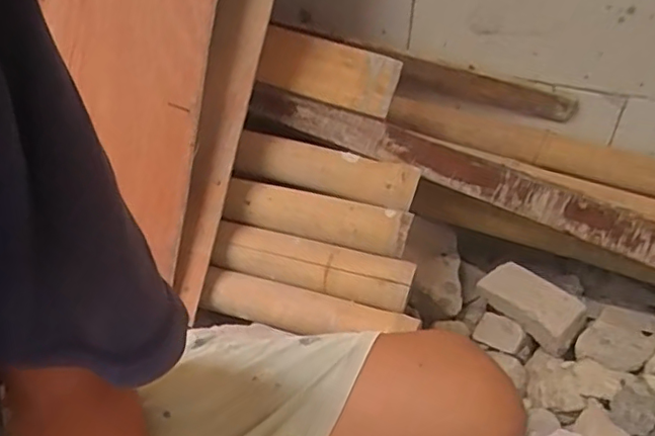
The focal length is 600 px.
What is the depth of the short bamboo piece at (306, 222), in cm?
90.5
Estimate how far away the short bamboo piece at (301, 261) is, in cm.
89.0
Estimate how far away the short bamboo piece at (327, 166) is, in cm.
91.8
